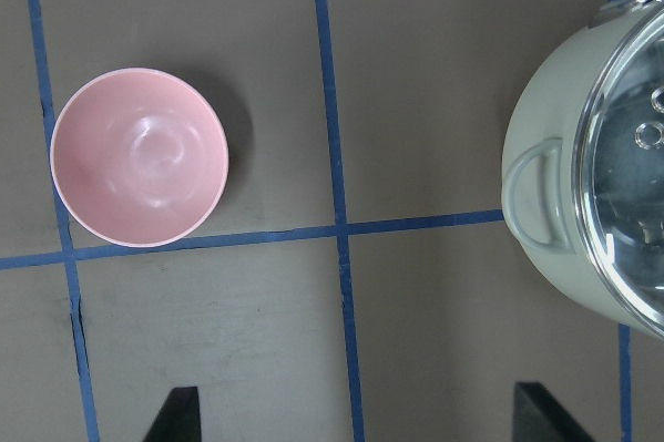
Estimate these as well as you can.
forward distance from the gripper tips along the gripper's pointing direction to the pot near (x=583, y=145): 0.150 m
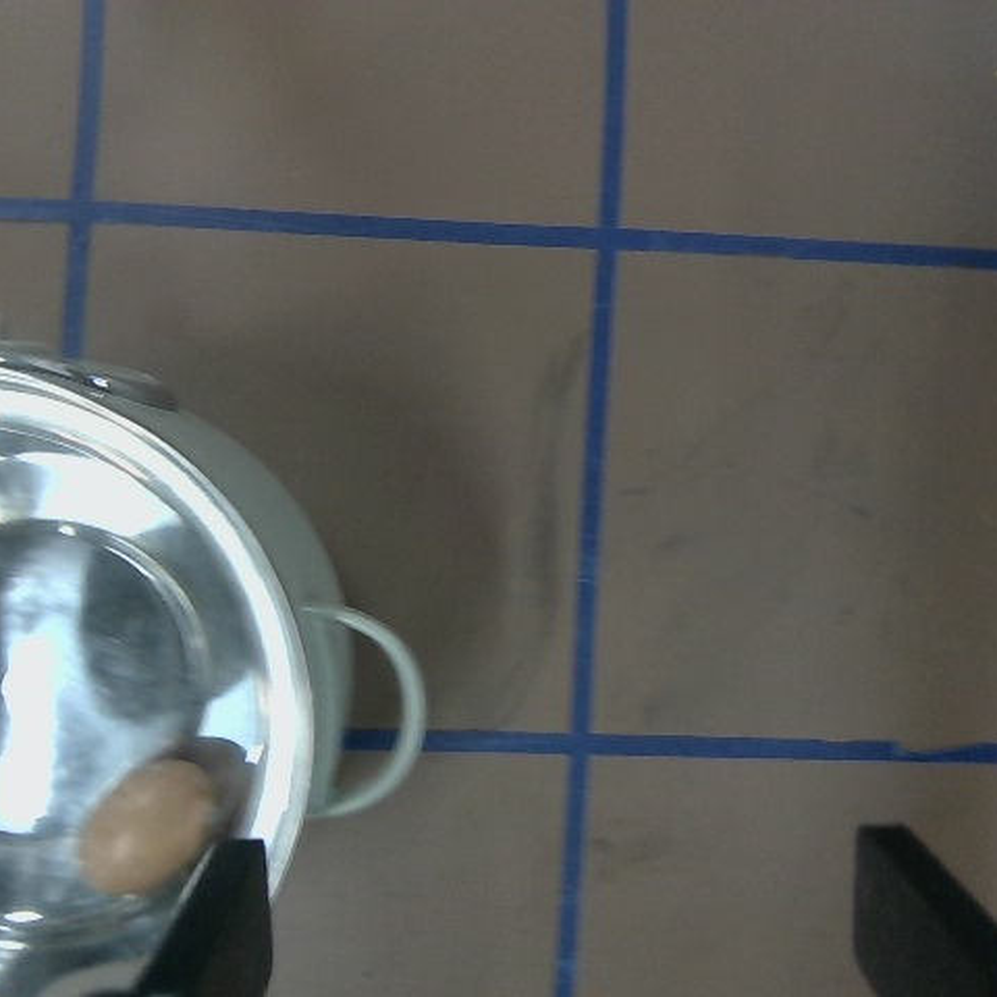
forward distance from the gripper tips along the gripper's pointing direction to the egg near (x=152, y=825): 0.171 m
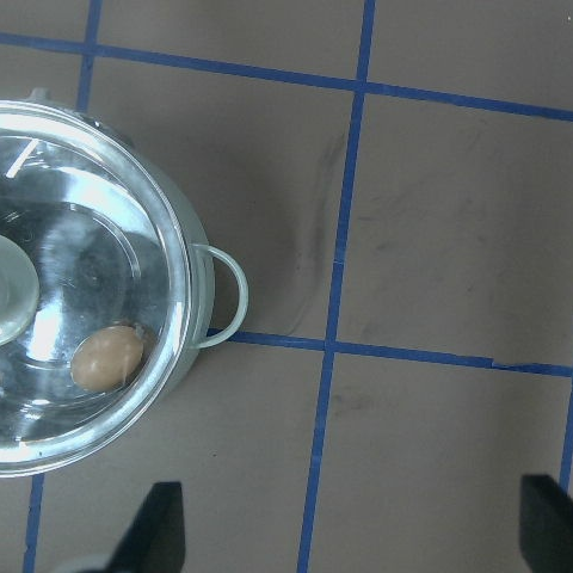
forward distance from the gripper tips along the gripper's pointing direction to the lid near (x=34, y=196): 0.267 m
